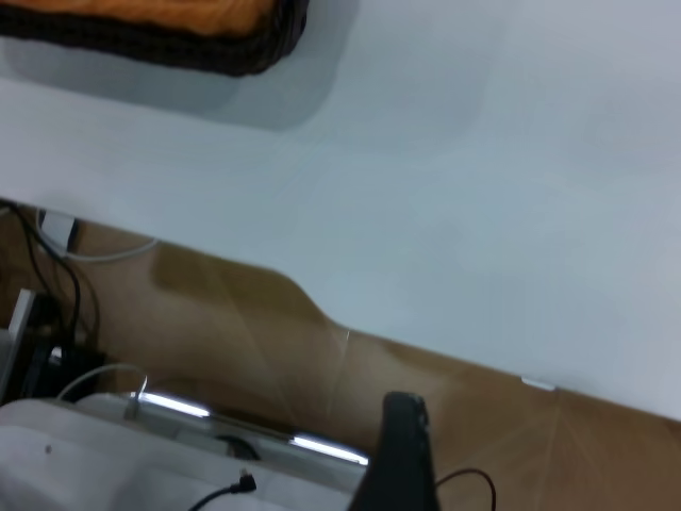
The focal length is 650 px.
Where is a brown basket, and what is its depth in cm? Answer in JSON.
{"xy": [247, 55], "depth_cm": 41.1}
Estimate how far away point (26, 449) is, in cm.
59.5
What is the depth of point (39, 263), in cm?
120.6
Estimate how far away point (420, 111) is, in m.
0.442
